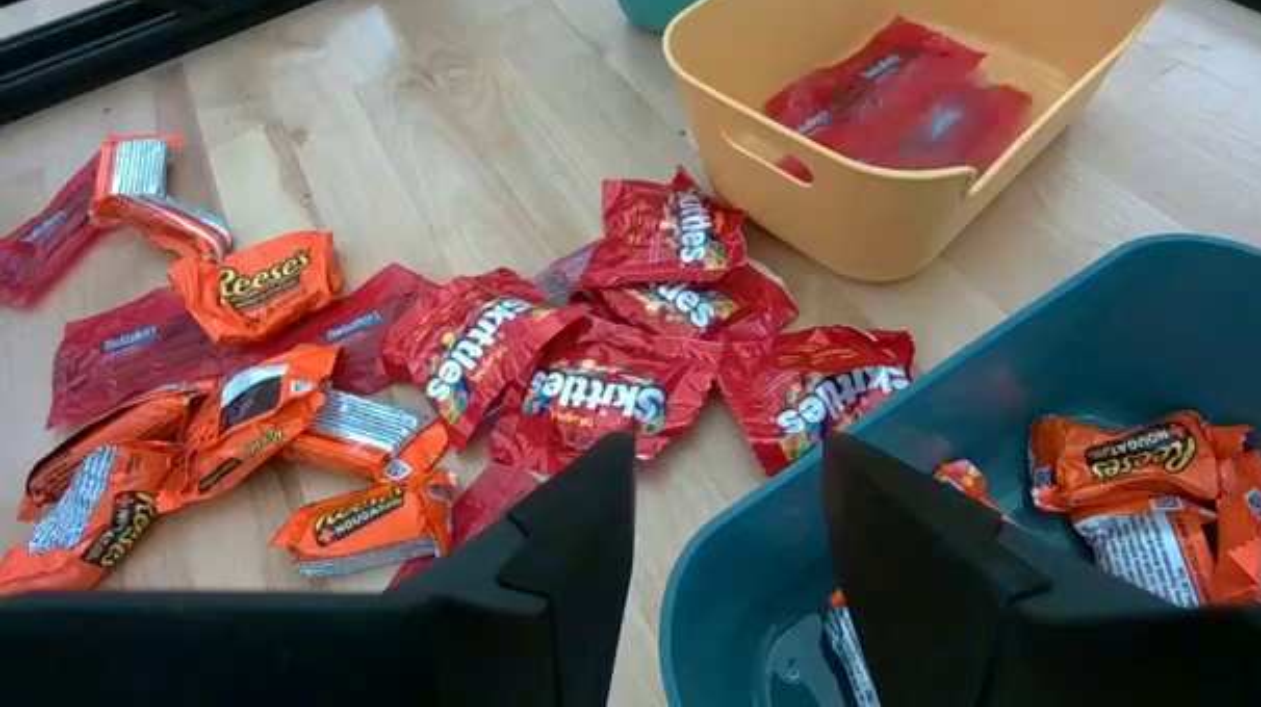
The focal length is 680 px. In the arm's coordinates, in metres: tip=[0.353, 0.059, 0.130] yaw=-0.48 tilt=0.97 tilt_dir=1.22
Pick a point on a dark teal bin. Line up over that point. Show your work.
Dark teal bin: pixel (1176, 329)
Spot straight below the gripper: (776, 617)
Error right in the image: about 0.134 m
Error up in the image: about 0.076 m
Image right, in the arm's axes = (cos(yaw), sin(yaw)) = (cos(-0.48), sin(-0.48)) = (0.887, -0.462)
Image up, in the arm's axes = (-sin(yaw), cos(yaw)) = (0.462, 0.887)
Move = error right * image right + error up * image up = 0.134 * (0.887, -0.462) + 0.076 * (0.462, 0.887) = (0.154, 0.006) m
Goal = tip + move = (0.353, 0.059) + (0.154, 0.006) = (0.507, 0.065) m
Distance to move = sqrt(0.154^2 + 0.006^2) = 0.154 m
Lined up before moving (within 0.02 m)? 0.154 >= 0.02, so no
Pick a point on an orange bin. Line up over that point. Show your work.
Orange bin: pixel (1051, 13)
Spot straight below the gripper: (776, 617)
Error right in the image: about 0.162 m
Error up in the image: about 0.276 m
Image right, in the arm's axes = (cos(yaw), sin(yaw)) = (cos(-0.48), sin(-0.48)) = (0.887, -0.462)
Image up, in the arm's axes = (-sin(yaw), cos(yaw)) = (0.462, 0.887)
Move = error right * image right + error up * image up = 0.162 * (0.887, -0.462) + 0.276 * (0.462, 0.887) = (0.271, 0.170) m
Goal = tip + move = (0.353, 0.059) + (0.271, 0.170) = (0.624, 0.229) m
Distance to move = sqrt(0.271^2 + 0.170^2) = 0.320 m
Lined up before moving (within 0.02 m)? 0.320 >= 0.02, so no
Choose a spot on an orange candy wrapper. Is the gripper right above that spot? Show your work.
Orange candy wrapper: pixel (252, 292)
Spot straight below the gripper: (776, 617)
Error right in the image: about -0.229 m
Error up in the image: about 0.147 m
Image right, in the arm's axes = (cos(yaw), sin(yaw)) = (cos(-0.48), sin(-0.48)) = (0.887, -0.462)
Image up, in the arm's axes = (-sin(yaw), cos(yaw)) = (0.462, 0.887)
Move = error right * image right + error up * image up = -0.229 * (0.887, -0.462) + 0.147 * (0.462, 0.887) = (-0.135, 0.236) m
Goal = tip + move = (0.353, 0.059) + (-0.135, 0.236) = (0.218, 0.295) m
Distance to move = sqrt((-0.135)^2 + 0.236^2) = 0.272 m
Lined up (within 0.02 m)? 0.272 >= 0.02, so no
